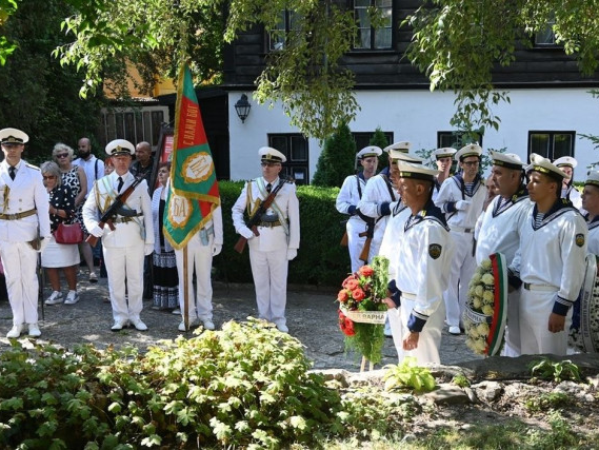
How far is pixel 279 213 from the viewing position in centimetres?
965

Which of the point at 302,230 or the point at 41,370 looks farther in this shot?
the point at 302,230

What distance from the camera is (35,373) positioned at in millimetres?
4575

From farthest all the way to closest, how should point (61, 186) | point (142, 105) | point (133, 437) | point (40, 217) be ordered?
point (142, 105), point (61, 186), point (40, 217), point (133, 437)

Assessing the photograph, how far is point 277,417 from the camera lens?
14.7 ft

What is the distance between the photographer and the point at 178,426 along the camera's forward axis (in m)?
4.48

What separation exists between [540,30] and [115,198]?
5.20 meters

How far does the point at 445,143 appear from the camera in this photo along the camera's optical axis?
58.2ft

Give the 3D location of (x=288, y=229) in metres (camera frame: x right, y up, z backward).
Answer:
(-0.13, -0.05, -9.72)

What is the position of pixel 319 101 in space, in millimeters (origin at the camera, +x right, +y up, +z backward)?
(244, 1500, -9735)

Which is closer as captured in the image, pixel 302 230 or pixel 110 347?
pixel 110 347

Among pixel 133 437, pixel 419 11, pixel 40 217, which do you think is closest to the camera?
pixel 133 437

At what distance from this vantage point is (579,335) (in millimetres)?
6121

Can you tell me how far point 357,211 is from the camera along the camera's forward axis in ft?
32.5

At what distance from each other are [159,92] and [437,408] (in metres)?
31.0

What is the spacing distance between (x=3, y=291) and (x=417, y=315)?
7.38 metres

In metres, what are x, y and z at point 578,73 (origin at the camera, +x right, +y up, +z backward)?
(6.03, 3.27, -17.28)

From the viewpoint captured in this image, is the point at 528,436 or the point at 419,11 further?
the point at 419,11

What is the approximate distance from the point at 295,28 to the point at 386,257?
4564 mm

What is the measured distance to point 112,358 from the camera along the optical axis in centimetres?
490

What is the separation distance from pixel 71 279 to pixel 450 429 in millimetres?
7462

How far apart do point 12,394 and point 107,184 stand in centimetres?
532

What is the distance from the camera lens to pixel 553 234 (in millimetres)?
5820
